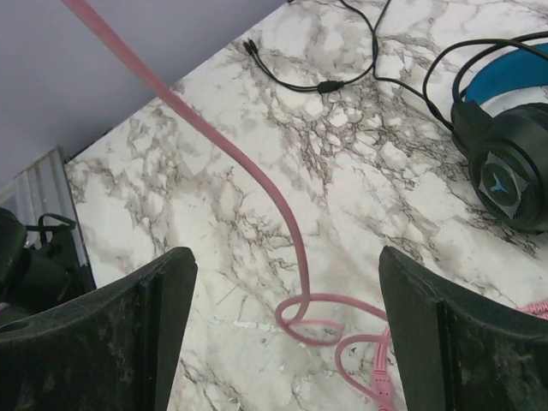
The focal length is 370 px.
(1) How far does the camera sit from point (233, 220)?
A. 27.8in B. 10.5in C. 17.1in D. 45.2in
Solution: C. 17.1in
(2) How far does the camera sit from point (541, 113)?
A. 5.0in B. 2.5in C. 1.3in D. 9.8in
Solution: D. 9.8in
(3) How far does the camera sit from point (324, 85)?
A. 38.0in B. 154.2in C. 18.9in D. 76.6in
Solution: C. 18.9in
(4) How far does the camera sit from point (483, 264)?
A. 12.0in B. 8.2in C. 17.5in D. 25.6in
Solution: A. 12.0in
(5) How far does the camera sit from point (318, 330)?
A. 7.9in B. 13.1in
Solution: B. 13.1in
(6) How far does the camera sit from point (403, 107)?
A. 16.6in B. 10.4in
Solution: A. 16.6in
